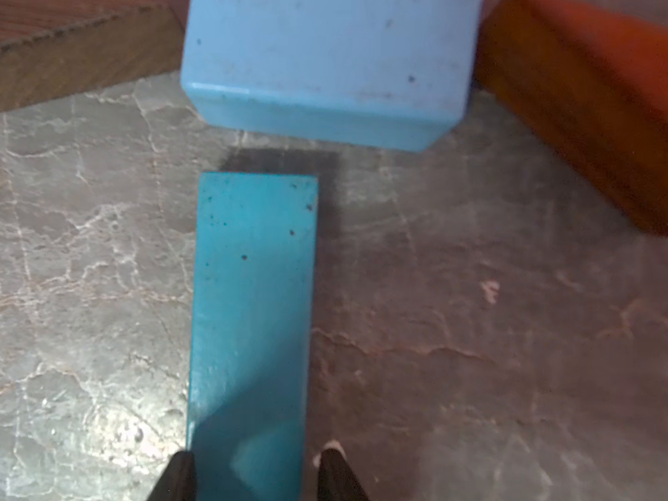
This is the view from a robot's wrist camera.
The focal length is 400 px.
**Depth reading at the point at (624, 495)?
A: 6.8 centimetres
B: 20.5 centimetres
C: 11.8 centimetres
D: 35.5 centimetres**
C

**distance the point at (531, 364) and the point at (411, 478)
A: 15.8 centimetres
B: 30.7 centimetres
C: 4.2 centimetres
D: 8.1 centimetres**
C

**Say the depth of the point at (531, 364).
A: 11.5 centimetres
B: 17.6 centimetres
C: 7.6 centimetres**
A

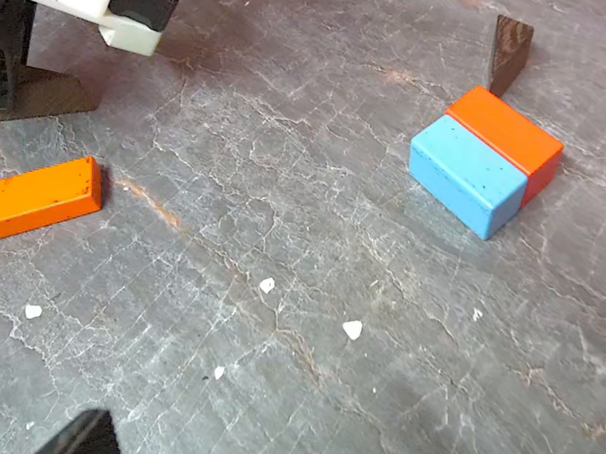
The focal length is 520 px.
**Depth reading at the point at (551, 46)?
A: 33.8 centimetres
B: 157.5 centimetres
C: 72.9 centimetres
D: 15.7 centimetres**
A

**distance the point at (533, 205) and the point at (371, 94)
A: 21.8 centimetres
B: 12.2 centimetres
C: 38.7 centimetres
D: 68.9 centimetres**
B

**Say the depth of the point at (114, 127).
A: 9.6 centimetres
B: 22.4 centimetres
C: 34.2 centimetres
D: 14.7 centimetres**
C

